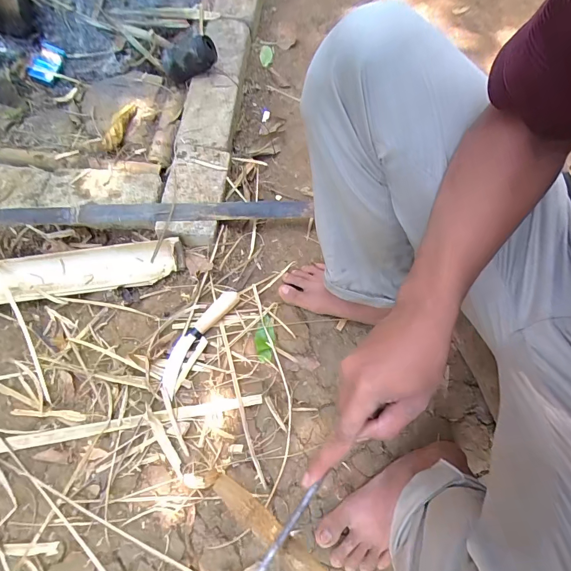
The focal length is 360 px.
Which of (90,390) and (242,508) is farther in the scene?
(90,390)

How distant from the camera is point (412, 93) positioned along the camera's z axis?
12.88 inches

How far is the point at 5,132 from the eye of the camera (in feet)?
2.600

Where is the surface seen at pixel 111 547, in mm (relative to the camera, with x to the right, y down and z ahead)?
(-249, 376, 515)

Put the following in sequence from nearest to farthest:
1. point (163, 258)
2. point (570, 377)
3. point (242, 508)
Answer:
point (570, 377), point (242, 508), point (163, 258)

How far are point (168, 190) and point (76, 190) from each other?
0.563 ft

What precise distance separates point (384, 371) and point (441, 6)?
1281mm

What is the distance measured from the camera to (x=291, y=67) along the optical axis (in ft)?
3.220

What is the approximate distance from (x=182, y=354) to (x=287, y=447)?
229mm

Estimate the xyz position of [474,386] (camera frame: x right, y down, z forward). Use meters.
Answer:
(0.324, 0.173, 0.617)

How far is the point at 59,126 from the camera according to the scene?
0.790m

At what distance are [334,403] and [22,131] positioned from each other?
87.4 centimetres

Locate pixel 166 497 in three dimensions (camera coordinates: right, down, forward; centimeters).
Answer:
(-17.7, 31.5, 53.5)

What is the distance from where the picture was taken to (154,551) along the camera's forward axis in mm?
513

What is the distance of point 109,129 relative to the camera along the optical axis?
0.760 m

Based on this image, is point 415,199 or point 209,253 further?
point 209,253

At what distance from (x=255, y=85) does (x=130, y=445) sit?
2.815ft

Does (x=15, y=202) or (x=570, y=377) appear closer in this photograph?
(x=570, y=377)

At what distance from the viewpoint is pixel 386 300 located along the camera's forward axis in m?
0.549

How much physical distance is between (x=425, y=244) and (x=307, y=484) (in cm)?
23.0

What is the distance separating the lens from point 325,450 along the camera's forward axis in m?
0.288

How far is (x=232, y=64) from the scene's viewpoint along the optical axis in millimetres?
875

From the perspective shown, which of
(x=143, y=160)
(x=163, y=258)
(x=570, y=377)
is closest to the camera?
(x=570, y=377)
